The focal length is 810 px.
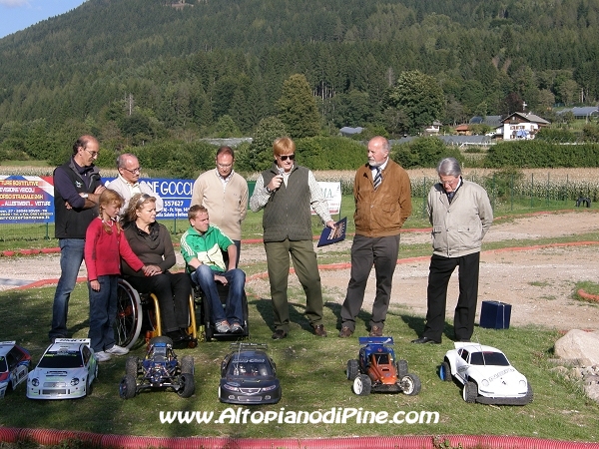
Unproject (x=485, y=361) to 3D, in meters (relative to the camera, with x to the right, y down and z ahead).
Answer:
(1.73, 1.27, 7.47)

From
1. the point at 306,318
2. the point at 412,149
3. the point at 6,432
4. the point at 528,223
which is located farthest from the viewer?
the point at 412,149

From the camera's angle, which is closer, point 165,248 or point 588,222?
point 165,248

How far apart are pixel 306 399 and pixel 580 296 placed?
9.38 m

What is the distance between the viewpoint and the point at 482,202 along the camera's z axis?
31.2ft

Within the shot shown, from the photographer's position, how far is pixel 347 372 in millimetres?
7762

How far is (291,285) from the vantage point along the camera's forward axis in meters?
15.9

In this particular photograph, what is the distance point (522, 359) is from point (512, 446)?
3.01m

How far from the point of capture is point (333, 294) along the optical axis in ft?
48.9

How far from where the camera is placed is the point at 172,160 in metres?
71.1

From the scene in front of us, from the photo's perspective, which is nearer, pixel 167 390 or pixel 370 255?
pixel 167 390

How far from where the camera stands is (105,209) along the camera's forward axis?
28.5 feet

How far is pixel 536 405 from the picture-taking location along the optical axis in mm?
7238

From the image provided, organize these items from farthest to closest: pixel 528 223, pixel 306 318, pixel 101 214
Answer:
1. pixel 528 223
2. pixel 306 318
3. pixel 101 214

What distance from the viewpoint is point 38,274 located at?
18234 mm

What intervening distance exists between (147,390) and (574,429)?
12.1ft

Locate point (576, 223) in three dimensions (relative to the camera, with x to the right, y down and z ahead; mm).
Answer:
(12001, -65, 34875)

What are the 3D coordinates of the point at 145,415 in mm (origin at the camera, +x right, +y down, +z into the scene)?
(-1281, 1587, 6684)

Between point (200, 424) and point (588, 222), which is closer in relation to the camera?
point (200, 424)

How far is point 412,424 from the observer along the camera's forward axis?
659 cm

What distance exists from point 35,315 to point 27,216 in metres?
14.5

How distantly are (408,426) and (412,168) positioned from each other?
229 ft

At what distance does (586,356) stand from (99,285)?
5.41m
